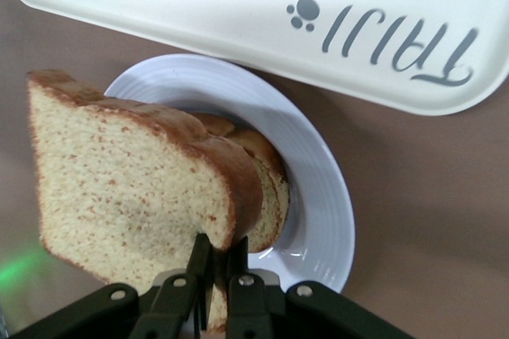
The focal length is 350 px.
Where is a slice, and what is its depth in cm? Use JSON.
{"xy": [125, 187], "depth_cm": 16.4}
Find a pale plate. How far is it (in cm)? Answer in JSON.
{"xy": [325, 206], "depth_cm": 20.8}
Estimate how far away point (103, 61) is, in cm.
29.7
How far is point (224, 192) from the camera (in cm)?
13.7
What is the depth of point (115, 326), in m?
0.104
